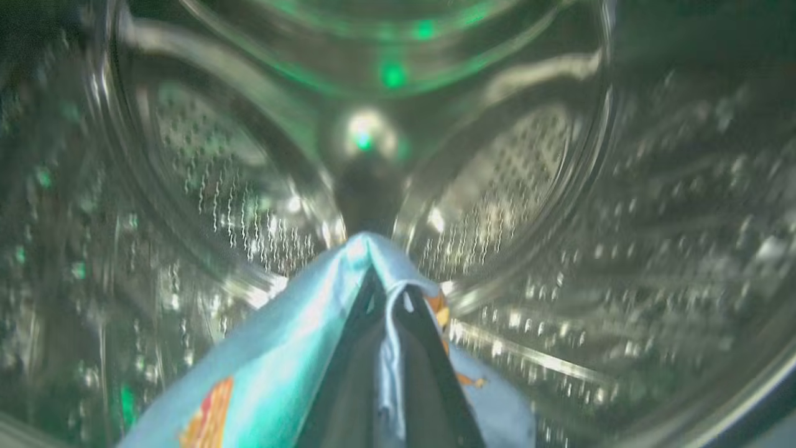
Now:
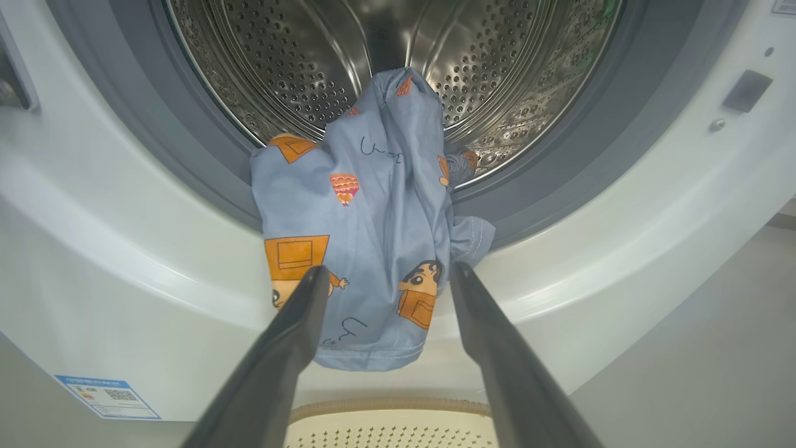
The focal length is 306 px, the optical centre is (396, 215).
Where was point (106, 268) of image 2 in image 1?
out of view
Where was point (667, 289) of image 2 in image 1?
out of view
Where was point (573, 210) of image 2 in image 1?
out of view
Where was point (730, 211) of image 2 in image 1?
out of view
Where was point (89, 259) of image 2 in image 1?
out of view
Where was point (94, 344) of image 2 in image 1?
out of view
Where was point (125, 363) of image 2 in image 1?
out of view
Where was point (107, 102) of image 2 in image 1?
out of view
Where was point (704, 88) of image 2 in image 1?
out of view
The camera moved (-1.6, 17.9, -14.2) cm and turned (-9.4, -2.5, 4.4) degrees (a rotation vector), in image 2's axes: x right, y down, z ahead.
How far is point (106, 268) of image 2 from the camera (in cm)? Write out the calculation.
In image 1: out of view, so can't triangulate
Depth by eye ~ 19.6 cm
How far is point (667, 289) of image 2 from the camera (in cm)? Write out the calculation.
In image 1: out of view, so can't triangulate
Depth by eye ~ 24.5 cm
